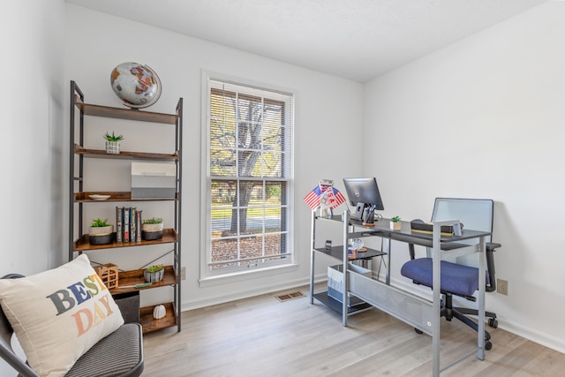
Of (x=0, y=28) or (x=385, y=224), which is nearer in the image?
(x=0, y=28)

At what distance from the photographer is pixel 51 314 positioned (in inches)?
42.0

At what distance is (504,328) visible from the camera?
223 centimetres

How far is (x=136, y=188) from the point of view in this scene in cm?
209

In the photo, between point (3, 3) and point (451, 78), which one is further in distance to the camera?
point (451, 78)

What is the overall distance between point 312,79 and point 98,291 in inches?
119

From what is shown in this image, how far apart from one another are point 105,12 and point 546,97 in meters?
3.67

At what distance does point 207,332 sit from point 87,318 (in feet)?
3.87

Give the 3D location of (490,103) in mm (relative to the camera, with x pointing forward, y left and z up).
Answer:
(2359, -1883, 768)

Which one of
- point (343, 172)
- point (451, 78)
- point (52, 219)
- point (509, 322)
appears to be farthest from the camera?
point (343, 172)

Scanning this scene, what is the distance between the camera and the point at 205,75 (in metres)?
2.62

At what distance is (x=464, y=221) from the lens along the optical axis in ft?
7.92

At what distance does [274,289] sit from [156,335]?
1283mm

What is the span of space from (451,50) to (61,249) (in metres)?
3.98

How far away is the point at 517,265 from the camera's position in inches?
86.2

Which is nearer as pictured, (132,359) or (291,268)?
(132,359)

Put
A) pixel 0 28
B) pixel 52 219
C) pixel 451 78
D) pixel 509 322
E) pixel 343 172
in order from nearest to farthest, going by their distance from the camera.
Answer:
pixel 0 28 → pixel 52 219 → pixel 509 322 → pixel 451 78 → pixel 343 172

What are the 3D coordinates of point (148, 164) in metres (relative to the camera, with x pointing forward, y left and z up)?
(2.13, 1.09, 0.19)

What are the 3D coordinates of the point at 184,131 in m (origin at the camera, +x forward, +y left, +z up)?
(2.52, 0.95, 0.56)

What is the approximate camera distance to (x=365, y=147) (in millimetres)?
3652

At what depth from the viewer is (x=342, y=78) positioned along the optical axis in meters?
3.49

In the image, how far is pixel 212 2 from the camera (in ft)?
6.78

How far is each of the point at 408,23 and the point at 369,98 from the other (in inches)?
51.2
